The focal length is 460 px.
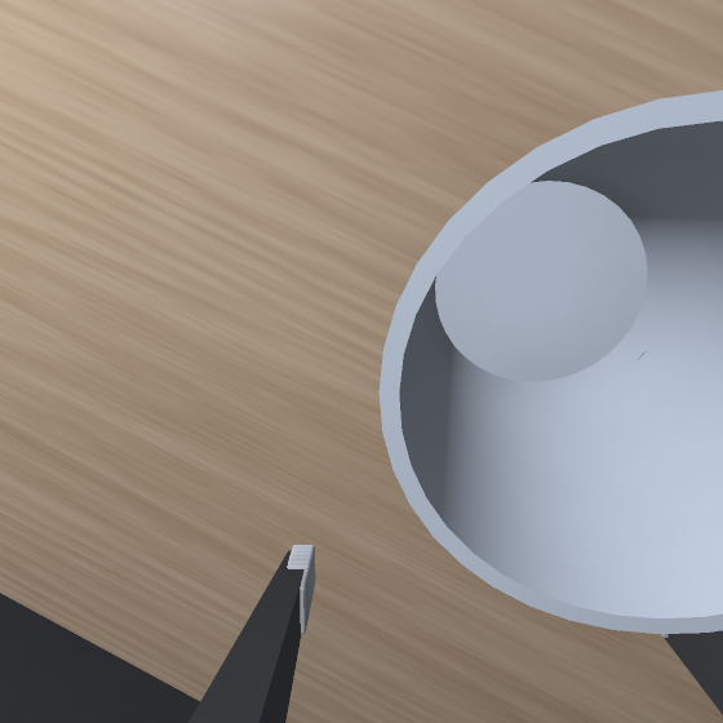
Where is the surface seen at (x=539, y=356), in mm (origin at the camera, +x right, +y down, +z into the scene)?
(64, -2, 165)

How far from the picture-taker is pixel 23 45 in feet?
0.565

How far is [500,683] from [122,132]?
292 mm

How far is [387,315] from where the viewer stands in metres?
0.176

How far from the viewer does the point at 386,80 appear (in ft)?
0.498

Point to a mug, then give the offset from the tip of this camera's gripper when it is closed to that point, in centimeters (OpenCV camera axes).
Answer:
(576,375), offset (4.4, -5.8, 2.1)

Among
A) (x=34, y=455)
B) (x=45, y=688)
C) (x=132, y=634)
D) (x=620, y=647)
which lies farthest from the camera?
(x=45, y=688)

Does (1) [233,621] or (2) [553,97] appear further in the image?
(1) [233,621]

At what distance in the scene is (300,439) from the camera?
0.201 m

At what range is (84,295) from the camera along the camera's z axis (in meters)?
0.200

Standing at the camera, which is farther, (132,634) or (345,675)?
(132,634)

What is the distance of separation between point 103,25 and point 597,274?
0.636 feet

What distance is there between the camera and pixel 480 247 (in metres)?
0.158

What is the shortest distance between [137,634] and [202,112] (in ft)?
0.896

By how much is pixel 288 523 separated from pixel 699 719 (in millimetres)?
202

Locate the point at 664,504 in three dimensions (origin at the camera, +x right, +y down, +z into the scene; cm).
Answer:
(6.0, 2.8, 9.2)

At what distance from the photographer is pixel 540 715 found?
0.726 feet

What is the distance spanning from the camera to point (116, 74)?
0.169m
